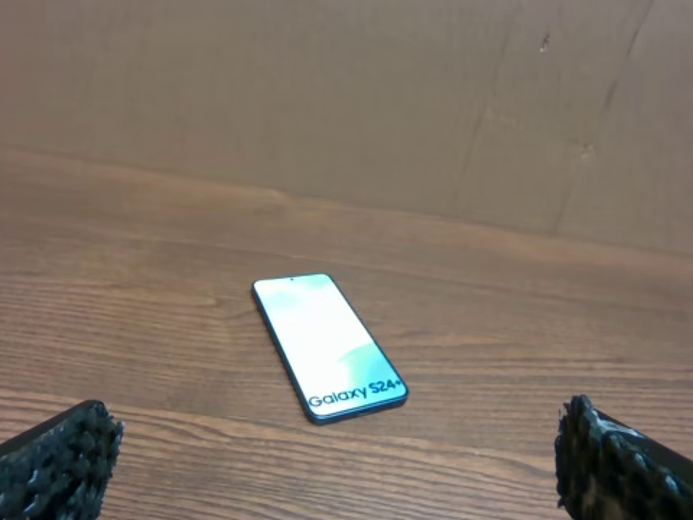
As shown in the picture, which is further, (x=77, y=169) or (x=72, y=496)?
(x=77, y=169)

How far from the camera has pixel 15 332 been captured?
325mm

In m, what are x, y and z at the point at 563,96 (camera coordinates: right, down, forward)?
(0.261, -0.197, 0.563)

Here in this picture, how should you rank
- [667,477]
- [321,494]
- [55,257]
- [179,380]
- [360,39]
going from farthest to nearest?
1. [360,39]
2. [55,257]
3. [179,380]
4. [321,494]
5. [667,477]

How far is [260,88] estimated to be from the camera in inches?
22.08

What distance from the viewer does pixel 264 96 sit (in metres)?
0.564

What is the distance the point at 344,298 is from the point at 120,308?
0.182 meters

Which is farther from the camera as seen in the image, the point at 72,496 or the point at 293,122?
the point at 293,122

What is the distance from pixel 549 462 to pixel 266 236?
0.336 metres

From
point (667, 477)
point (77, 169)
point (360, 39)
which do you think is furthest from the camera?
point (77, 169)

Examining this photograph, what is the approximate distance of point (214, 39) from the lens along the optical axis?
535mm

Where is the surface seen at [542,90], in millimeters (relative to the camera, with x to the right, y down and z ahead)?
(234, -203, 560)

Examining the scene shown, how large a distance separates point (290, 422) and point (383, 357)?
3.51 inches

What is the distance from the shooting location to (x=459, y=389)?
1.162 feet

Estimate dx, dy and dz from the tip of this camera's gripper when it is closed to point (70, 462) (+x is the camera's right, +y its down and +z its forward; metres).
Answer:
(-0.047, 0.002, -0.014)

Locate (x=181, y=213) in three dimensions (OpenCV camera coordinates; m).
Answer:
(-0.183, -0.052, 0.519)

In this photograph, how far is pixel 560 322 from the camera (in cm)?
45.6

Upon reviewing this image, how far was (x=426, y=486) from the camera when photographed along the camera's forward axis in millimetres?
277

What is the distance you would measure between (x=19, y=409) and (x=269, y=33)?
1.456ft

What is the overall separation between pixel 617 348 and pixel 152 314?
0.413m

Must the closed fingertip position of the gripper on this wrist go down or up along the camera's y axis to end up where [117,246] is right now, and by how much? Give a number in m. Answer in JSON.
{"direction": "up", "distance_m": 0.047}

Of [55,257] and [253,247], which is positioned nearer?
[55,257]

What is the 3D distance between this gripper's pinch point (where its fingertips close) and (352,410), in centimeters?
22.3

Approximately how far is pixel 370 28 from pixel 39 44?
383 mm

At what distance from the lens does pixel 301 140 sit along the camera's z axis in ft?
1.937

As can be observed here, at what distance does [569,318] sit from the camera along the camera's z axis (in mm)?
467

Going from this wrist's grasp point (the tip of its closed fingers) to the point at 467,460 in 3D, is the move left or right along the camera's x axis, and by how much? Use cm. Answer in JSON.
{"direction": "right", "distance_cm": 7.9}
